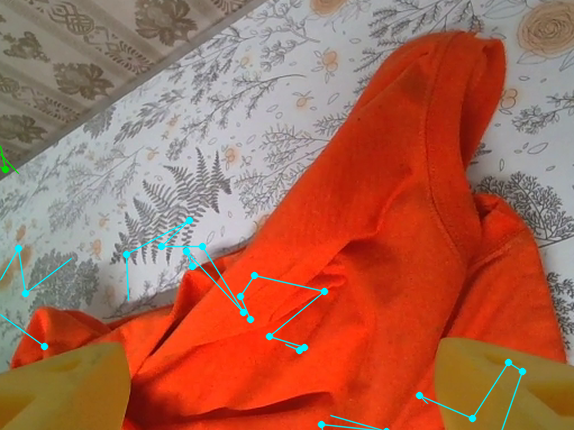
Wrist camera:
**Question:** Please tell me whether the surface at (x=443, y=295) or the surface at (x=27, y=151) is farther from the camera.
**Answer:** the surface at (x=27, y=151)

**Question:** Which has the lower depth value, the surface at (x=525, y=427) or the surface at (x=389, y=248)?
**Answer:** the surface at (x=525, y=427)

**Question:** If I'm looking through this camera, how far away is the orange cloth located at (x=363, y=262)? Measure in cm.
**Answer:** 26.7 cm

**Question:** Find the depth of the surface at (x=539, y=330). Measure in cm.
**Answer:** 22.4 cm

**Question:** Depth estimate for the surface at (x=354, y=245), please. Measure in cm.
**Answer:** 28.6 cm

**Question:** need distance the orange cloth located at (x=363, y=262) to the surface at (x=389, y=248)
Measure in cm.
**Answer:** 1.7 cm

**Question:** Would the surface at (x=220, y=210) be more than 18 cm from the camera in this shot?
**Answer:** yes

